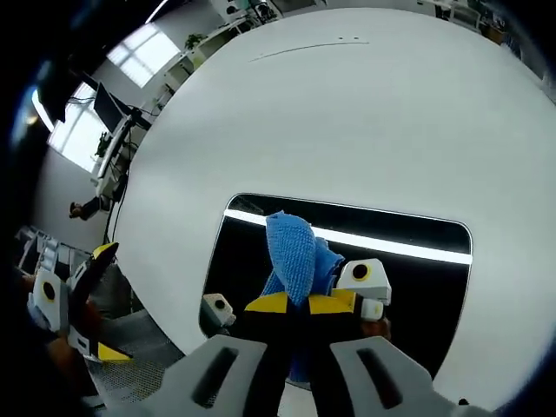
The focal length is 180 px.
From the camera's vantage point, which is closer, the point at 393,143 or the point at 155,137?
the point at 393,143

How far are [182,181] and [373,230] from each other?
26.6cm

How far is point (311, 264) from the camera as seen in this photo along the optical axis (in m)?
0.094

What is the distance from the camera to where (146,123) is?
0.635 meters

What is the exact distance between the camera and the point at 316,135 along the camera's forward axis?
6.96 inches

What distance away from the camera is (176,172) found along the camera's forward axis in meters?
0.266

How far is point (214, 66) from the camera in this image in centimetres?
46.5

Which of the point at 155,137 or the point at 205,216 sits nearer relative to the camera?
the point at 205,216

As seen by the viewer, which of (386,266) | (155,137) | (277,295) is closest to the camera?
(277,295)

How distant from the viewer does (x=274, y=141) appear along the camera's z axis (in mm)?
196

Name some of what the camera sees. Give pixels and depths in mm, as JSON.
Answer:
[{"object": "blue cloth", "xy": [294, 250], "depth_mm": 93}]

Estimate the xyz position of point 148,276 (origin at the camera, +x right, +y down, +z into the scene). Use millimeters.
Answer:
(-225, 106, 220)

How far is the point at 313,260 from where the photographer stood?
95 mm

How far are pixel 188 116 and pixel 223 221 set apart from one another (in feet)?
1.059

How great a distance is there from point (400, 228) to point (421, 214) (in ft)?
0.076

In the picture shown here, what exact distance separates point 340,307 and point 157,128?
0.695m

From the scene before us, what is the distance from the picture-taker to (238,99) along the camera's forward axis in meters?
0.267

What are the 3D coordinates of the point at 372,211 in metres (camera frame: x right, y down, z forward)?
(0.065, 0.000, 0.131)
